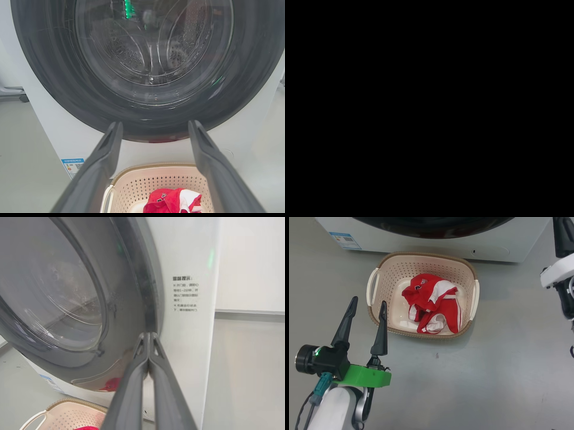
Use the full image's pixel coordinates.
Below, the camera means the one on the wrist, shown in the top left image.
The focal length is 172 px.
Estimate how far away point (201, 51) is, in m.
0.36
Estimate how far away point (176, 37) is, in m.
0.36
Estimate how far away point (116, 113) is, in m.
0.37
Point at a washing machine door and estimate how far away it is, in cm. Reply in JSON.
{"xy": [46, 79], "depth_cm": 31.7}
